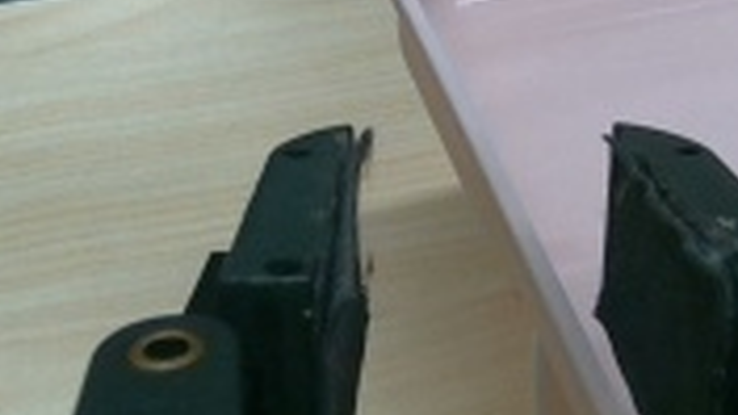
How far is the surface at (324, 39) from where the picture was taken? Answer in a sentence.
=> In camera coordinates, the surface at (324, 39) has a depth of 10.3 in.
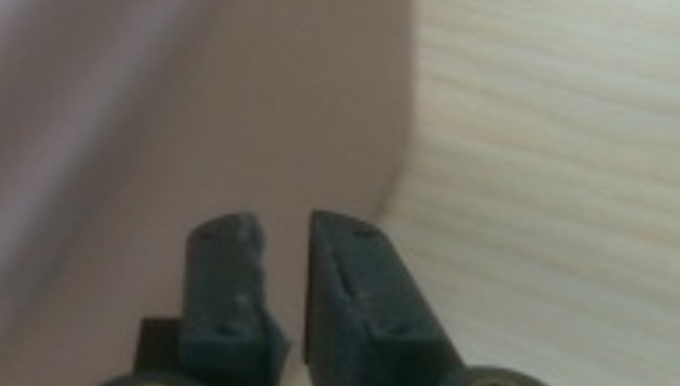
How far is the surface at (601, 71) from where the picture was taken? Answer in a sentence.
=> In camera coordinates, the surface at (601, 71) has a depth of 9.8 in.
